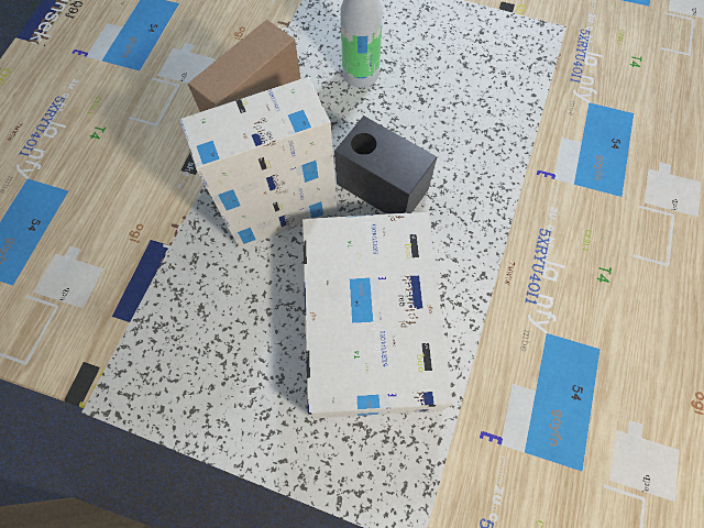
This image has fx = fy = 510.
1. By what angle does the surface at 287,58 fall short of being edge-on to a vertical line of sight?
0°
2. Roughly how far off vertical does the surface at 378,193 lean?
0°
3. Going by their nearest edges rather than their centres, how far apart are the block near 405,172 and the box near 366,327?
0.012 m
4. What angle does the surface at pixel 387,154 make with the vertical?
90°
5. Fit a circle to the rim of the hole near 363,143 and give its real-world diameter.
0.024 m
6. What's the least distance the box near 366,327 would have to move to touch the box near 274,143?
0.019 m
